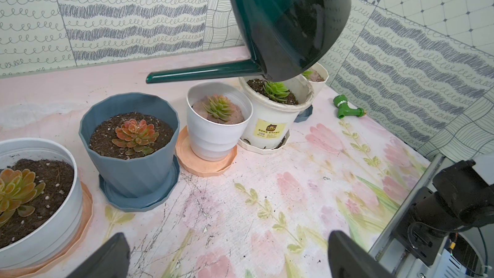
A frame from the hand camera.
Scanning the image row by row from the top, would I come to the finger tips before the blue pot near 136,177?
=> no
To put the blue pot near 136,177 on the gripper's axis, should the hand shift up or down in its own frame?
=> down
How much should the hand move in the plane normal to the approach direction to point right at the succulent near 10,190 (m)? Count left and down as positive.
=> (+0.235, +0.072)
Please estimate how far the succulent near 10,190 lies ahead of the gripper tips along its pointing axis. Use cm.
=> 10.9
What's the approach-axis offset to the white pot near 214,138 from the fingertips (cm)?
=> 26.1
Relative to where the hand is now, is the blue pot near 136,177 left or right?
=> left
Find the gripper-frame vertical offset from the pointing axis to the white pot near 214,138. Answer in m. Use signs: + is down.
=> +0.101
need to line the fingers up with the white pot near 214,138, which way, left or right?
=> left
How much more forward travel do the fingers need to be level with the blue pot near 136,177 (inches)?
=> 6.8
